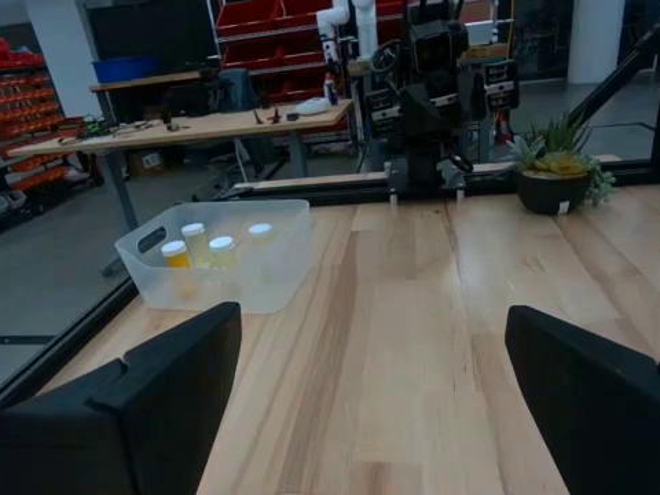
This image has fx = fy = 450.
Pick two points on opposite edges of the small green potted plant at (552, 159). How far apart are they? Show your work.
Actual size ~ 12.4 cm
Edges: (537, 129), (576, 207)
Size in the image = sqrt((576 - 537)**2 + (207 - 129)**2) = 87 px
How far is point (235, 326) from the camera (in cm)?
10.0
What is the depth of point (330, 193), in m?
0.78
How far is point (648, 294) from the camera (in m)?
0.42
